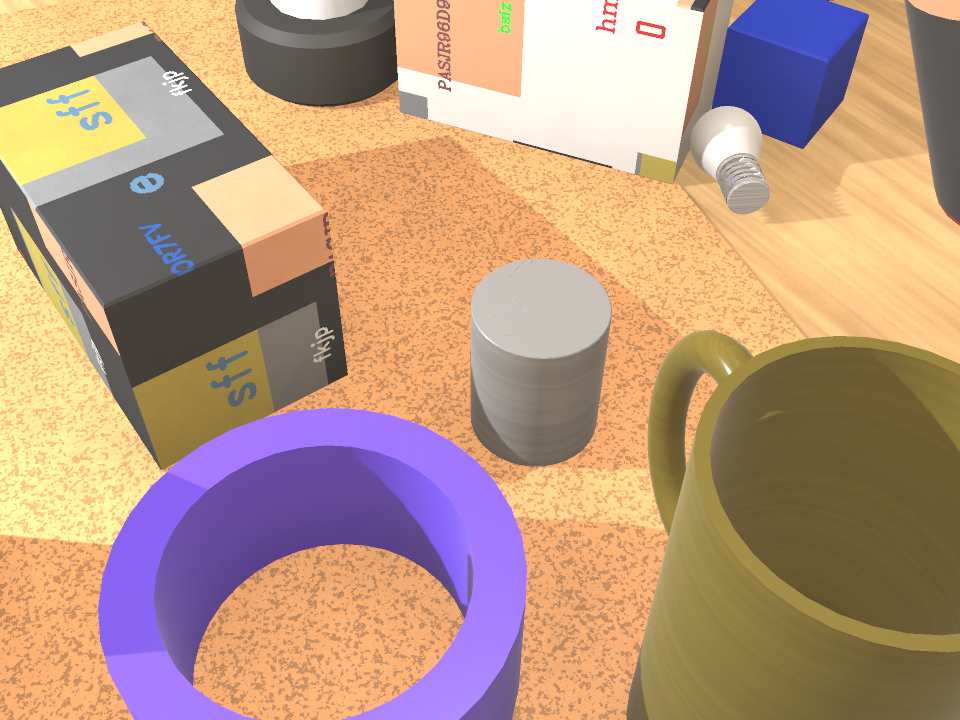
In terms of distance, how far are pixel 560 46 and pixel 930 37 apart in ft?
0.72

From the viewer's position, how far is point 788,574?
11.11 inches

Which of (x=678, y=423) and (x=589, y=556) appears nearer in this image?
(x=678, y=423)

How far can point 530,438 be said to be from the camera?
0.33 m

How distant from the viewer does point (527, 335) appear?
0.31m

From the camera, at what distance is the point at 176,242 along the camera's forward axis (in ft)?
0.98

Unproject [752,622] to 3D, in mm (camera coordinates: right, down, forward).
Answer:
(48, 46, 190)

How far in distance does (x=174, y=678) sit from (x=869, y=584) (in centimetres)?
16.8

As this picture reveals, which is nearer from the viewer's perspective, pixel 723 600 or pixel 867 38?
pixel 723 600

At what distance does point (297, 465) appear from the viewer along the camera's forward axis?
0.29 meters

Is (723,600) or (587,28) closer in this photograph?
(723,600)

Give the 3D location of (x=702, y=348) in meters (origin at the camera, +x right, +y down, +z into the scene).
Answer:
(0.050, -0.003, 0.244)

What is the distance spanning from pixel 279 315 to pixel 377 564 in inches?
3.15

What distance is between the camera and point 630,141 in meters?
0.43

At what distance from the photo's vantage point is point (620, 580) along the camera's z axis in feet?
1.02

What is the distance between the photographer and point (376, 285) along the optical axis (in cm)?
39.3

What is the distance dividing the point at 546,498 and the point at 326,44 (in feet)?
0.73
